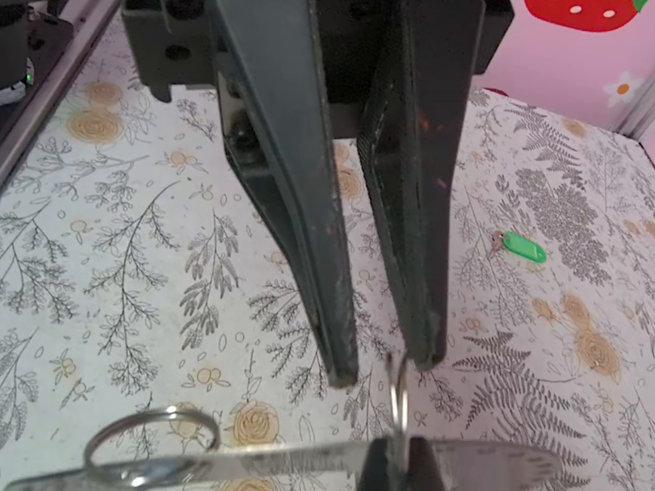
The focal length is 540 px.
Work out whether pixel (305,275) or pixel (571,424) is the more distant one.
pixel (571,424)
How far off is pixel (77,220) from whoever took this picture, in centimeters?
39.3
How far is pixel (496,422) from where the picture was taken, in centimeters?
39.3
